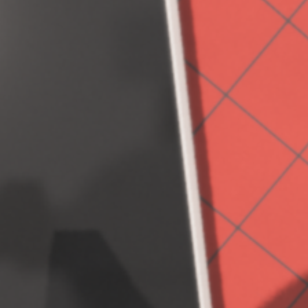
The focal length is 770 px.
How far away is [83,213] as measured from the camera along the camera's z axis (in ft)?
0.51

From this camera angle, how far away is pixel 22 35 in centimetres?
15.2

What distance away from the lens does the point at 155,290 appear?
158 mm

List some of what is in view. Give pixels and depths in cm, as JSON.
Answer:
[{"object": "phone", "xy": [19, 132], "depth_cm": 15.5}]

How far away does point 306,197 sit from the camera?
0.16 meters
